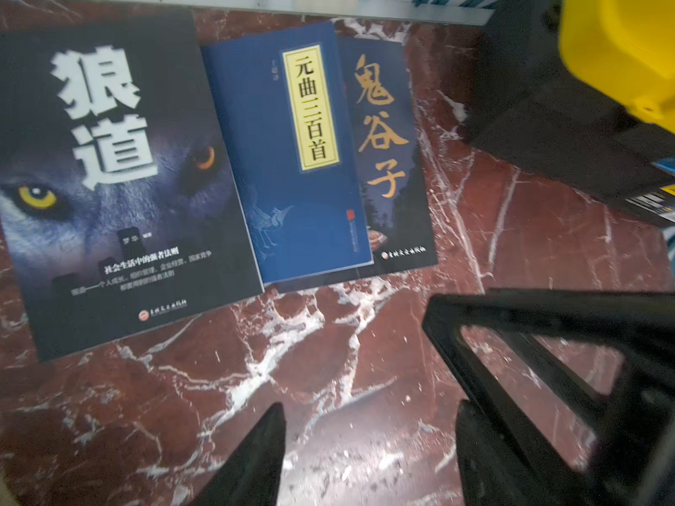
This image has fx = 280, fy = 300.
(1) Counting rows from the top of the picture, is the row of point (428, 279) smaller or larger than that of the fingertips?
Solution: Smaller
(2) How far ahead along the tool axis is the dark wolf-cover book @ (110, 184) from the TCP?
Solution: 135 mm
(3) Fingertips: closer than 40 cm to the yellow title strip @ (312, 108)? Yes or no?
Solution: Yes
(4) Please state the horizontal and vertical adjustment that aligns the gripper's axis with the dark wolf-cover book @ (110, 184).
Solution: Left by 182 mm, then up by 38 mm
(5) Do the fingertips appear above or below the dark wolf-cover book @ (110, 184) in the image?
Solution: Below
